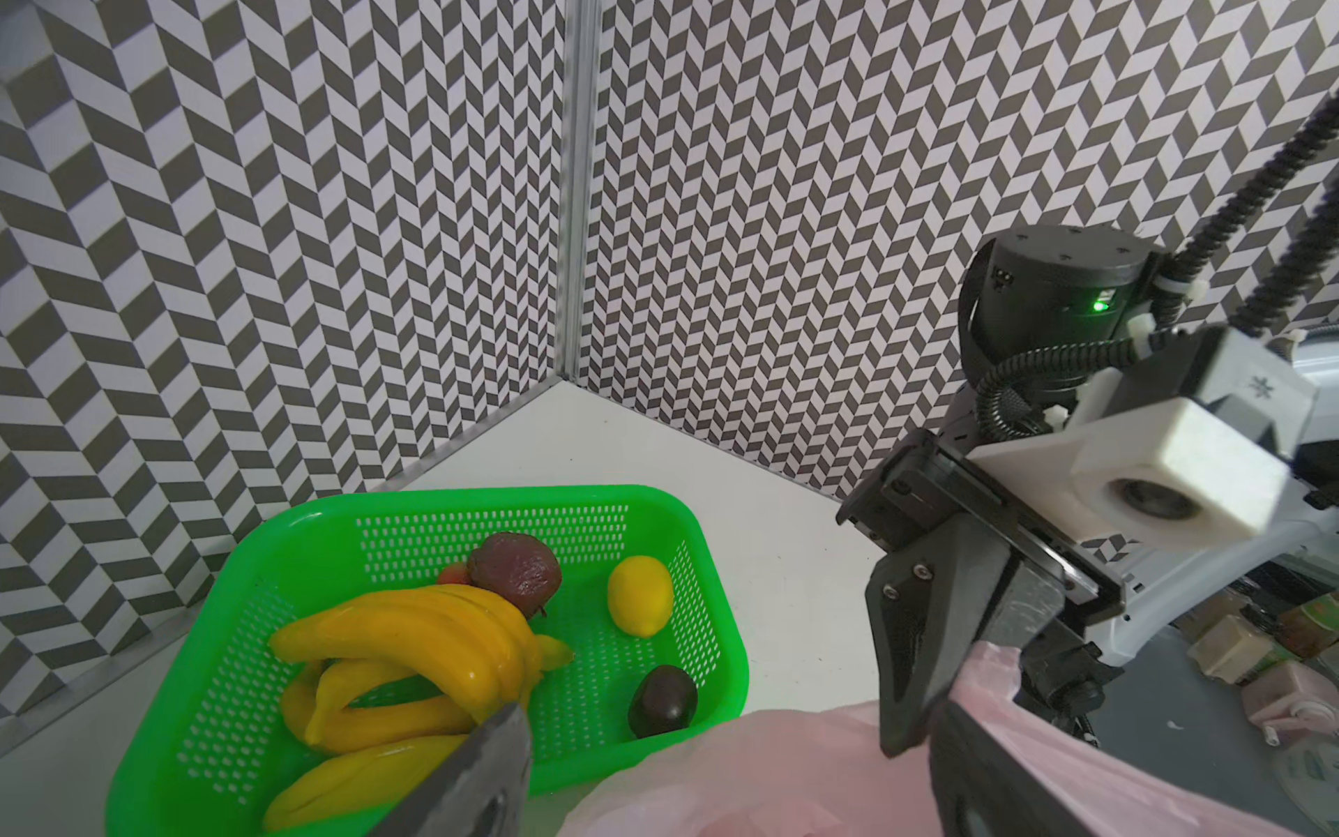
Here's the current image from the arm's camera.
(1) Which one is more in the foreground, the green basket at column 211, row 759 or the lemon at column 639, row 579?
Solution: The closer one is the green basket.
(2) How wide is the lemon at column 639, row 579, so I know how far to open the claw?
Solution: Close to 65 millimetres.
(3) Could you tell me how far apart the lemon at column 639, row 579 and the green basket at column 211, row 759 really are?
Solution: About 306 millimetres apart.
